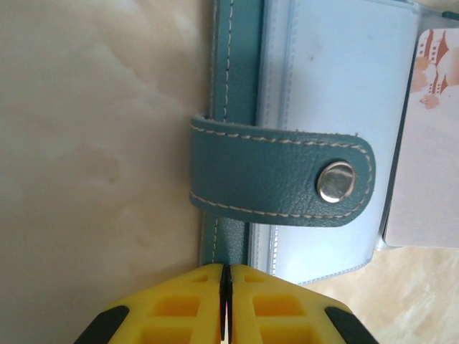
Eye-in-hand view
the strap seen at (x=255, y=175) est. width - 21 millimeters
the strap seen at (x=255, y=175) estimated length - 43 millimeters
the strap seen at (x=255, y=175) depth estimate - 62 millimeters
